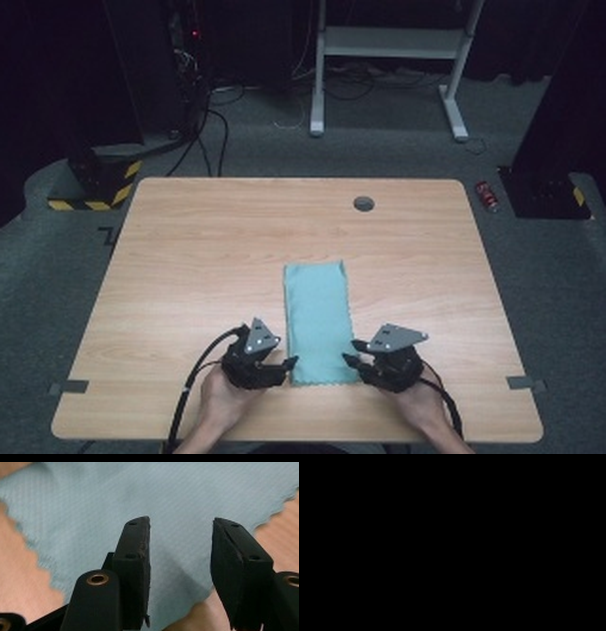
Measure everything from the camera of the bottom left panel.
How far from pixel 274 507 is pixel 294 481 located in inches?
1.07

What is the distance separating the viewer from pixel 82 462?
16.6 cm

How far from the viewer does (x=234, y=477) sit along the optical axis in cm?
15.6

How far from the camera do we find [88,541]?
13.7 centimetres

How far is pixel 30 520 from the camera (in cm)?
14.4

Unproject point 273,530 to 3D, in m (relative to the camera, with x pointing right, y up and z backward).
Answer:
(0.067, 0.009, -0.137)

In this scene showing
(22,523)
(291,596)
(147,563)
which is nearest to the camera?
(291,596)

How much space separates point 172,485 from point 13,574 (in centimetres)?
9.8

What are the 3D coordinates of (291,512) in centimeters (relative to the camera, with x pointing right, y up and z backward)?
(8.1, 1.9, -14.2)

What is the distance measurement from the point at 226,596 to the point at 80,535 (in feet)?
0.285

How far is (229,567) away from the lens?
79mm

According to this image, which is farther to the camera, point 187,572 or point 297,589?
point 187,572

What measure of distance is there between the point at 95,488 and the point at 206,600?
9.0 cm

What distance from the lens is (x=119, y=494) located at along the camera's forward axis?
5.98 inches

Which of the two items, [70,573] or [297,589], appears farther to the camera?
[70,573]

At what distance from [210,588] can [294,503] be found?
76mm

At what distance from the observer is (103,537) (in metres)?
0.138

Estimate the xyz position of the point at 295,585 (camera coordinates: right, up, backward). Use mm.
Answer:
(37, -10, -65)

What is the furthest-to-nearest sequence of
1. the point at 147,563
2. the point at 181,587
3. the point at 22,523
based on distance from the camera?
the point at 22,523 → the point at 181,587 → the point at 147,563

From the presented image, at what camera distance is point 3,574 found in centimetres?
12.9

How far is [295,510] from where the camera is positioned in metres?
0.143

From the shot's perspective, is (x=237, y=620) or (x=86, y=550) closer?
(x=237, y=620)

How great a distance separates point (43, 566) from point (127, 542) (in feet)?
0.224
